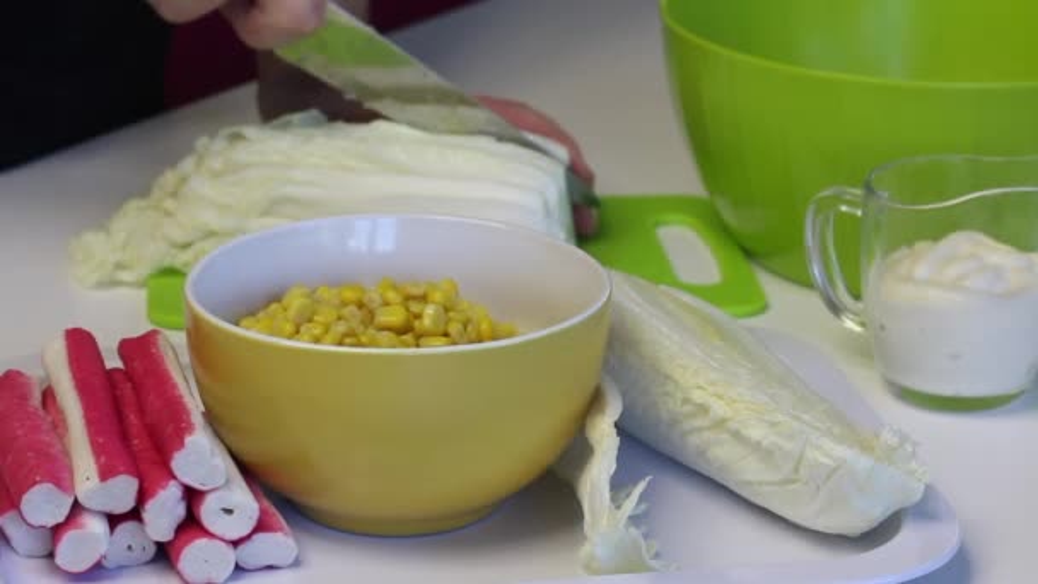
Q1. Would a 28 centimeters slot accommodate the yellow bowl at 398,397 widthwise? Answer yes or no.
A1. yes

Q2. distance from camera to the canned sweet corn (centimeters)? A rough figure will do. Answer in a sentence.
A2. The canned sweet corn lies at roughly 78 centimeters from the camera.

Q3. Does the width of the crab stick at 91,424 exceed 4 centimeters? Answer yes or no.
A3. no

